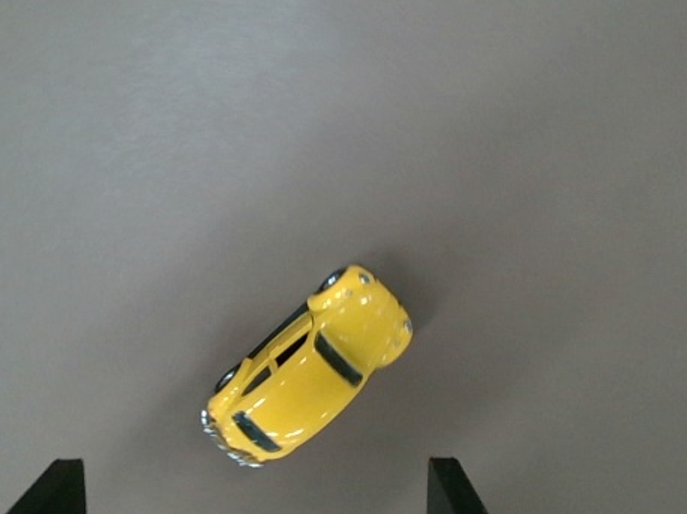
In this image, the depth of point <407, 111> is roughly 0.275 metres.
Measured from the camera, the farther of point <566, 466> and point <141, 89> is point <566, 466>.
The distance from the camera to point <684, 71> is 0.291 metres.
